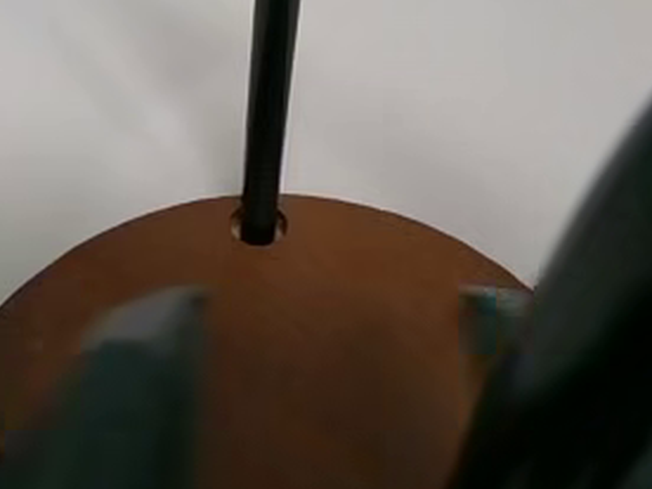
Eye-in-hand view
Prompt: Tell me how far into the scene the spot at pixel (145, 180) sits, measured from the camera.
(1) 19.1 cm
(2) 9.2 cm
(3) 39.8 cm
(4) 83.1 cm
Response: (1) 19.1 cm

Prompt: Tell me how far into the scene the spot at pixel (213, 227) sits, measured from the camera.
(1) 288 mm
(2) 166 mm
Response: (2) 166 mm

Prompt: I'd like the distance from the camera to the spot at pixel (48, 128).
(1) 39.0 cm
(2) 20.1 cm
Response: (2) 20.1 cm

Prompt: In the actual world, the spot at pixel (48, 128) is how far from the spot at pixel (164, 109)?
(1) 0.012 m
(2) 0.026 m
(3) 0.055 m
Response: (2) 0.026 m

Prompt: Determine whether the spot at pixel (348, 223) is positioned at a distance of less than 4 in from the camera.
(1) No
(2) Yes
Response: (1) No

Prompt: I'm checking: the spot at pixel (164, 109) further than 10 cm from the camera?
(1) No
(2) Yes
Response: (2) Yes

